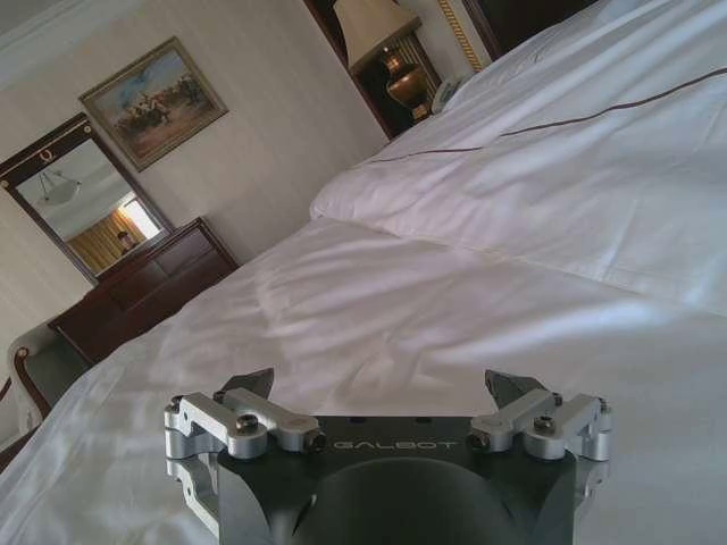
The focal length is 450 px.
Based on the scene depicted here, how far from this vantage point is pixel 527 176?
1.565 ft

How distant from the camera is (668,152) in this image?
323 millimetres

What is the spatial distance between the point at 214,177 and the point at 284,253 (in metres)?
2.46

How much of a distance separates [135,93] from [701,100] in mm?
3568

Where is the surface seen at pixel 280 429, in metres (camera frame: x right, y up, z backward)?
(-0.021, -0.042, -0.120)

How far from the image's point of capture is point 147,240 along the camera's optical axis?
10.785ft

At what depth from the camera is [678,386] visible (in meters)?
0.22

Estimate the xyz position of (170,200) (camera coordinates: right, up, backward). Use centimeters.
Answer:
(-140.6, 56.5, -331.7)

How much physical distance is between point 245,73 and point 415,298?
3.36 m

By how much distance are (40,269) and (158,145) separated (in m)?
1.22

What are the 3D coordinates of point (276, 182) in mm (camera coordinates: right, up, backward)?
(-648, 737, -3503)

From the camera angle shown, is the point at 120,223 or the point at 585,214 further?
the point at 120,223

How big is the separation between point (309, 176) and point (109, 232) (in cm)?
153.3

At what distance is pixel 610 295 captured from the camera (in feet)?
0.95

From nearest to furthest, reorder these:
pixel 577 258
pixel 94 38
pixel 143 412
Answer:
pixel 577 258, pixel 143 412, pixel 94 38

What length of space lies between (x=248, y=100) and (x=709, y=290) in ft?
11.65

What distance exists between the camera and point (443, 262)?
0.53 meters

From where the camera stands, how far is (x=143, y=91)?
10.360 feet

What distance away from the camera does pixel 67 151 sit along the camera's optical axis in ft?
10.04

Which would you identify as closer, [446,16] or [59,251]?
[446,16]

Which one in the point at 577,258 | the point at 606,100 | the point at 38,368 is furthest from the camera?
the point at 38,368

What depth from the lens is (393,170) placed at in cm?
92.1
